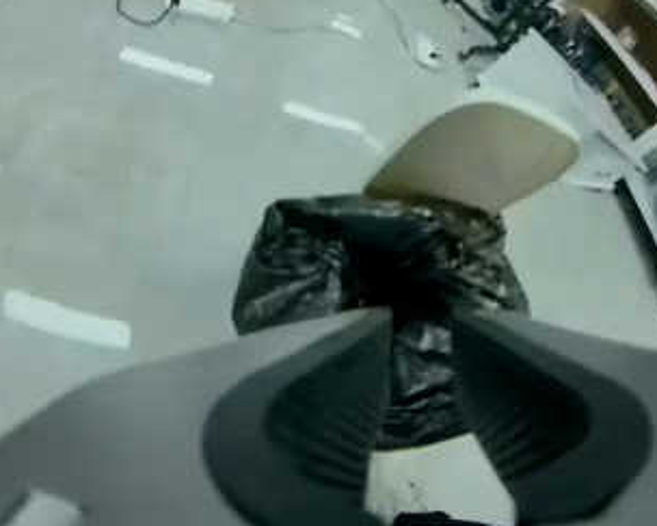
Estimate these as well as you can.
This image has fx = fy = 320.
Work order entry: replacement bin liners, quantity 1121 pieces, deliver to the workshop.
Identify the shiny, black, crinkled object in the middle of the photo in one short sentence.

It is a black plastic bag, apparently a bin liner.

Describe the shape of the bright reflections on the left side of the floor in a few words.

Elongated, roughly rectangular streaks

How far away from the viewer does the spot at (197, 5) sit?

Roughly 86 centimetres from the viewpoint.

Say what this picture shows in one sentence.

A gripper's two grey fingers with dark ribbed pads are held over an open container lined with a black plastic bag, on a shiny pale floor with some clutter at the upper right.

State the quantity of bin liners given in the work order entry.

1121 pieces

